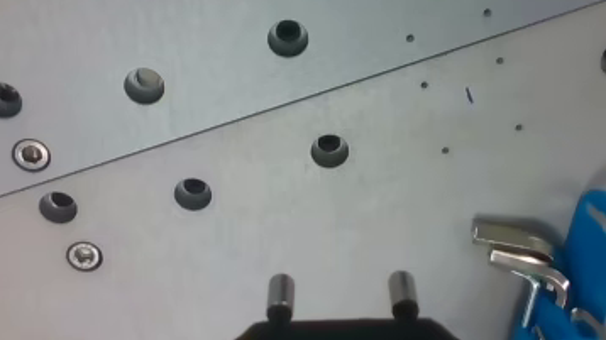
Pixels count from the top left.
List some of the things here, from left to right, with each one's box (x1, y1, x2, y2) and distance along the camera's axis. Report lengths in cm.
- metal hex bolt: [12, 139, 51, 173], 48.6 cm
- metal hex bolt: [66, 242, 103, 272], 51.1 cm

